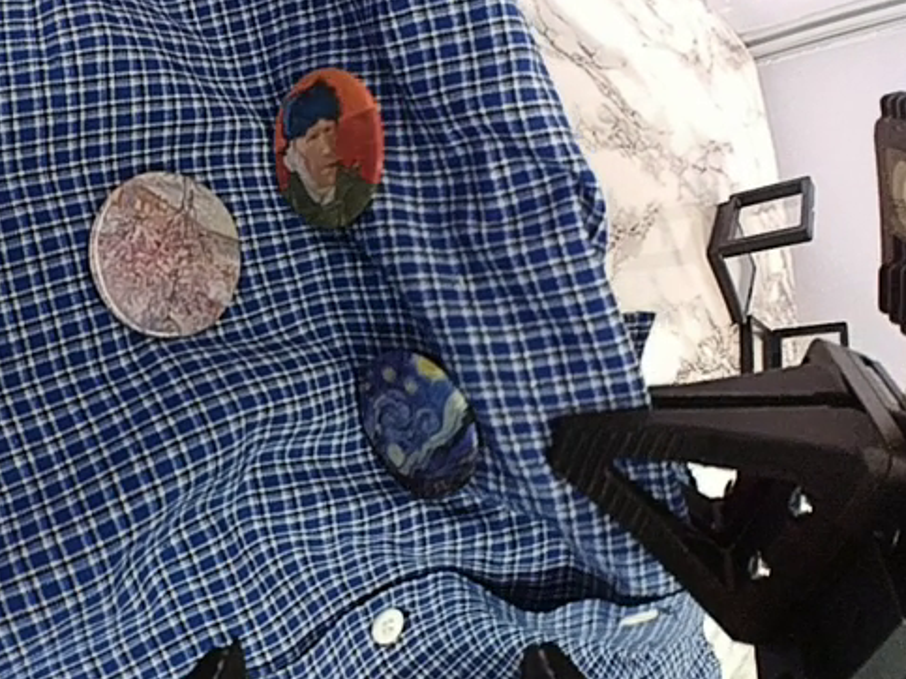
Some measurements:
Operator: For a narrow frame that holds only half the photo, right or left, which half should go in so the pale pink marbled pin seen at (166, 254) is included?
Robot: Left
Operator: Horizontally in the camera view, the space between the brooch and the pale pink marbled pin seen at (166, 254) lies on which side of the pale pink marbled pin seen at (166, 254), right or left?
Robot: Right
